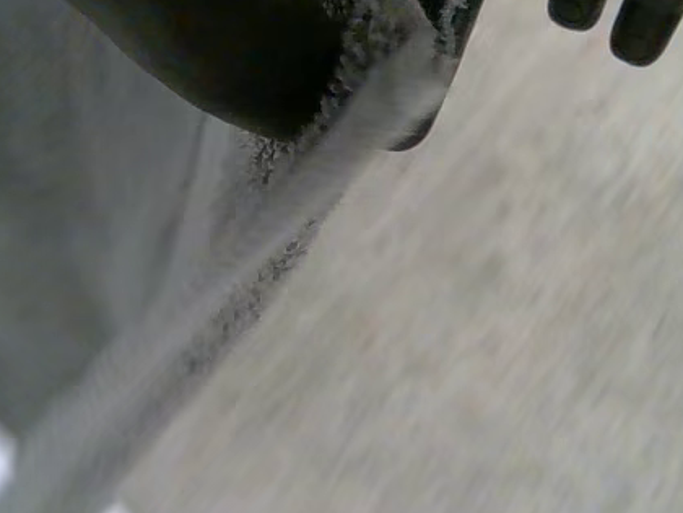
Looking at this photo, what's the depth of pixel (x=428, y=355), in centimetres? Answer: 57.3 centimetres
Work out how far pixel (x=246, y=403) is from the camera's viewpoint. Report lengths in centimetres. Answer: 61.8 centimetres
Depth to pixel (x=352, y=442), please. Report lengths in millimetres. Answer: 583 millimetres
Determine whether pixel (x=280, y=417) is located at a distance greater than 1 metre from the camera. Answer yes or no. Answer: No
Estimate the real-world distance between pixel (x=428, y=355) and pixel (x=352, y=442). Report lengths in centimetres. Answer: 10.2 centimetres
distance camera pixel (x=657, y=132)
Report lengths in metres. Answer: 0.538 metres
